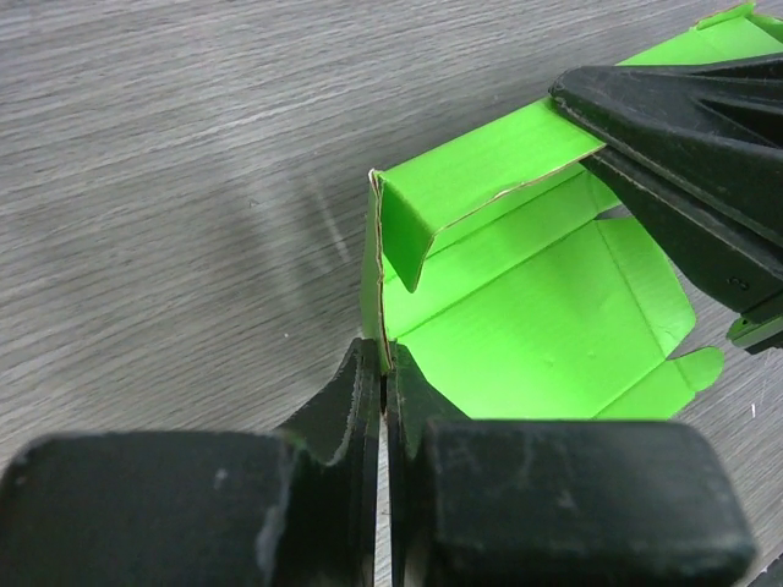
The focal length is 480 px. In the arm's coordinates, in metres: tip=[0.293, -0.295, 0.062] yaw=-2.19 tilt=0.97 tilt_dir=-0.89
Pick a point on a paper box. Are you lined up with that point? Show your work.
Paper box: at (534, 306)
Spot straight below the gripper: (341, 346)
Gap right in the image ≈ 0.087 m
Gap up in the image ≈ 0.016 m
Image right, in the arm's axes = (cos(yaw), sin(yaw)) = (cos(-2.19), sin(-2.19)) = (-0.580, -0.814)
Image up, in the arm's axes = (-sin(yaw), cos(yaw)) = (0.814, -0.580)
Move = gap right × image right + gap up × image up = 0.087 × (-0.580, -0.814) + 0.016 × (0.814, -0.580) = (-0.037, -0.080) m
Target = tip + move = (0.293, -0.295) + (-0.037, -0.080) = (0.256, -0.375) m
Length of the move = √((-0.037)² + (-0.080)²) = 0.088 m
Lined up (within 0.02 m)? 0.088 ≥ 0.02, so no
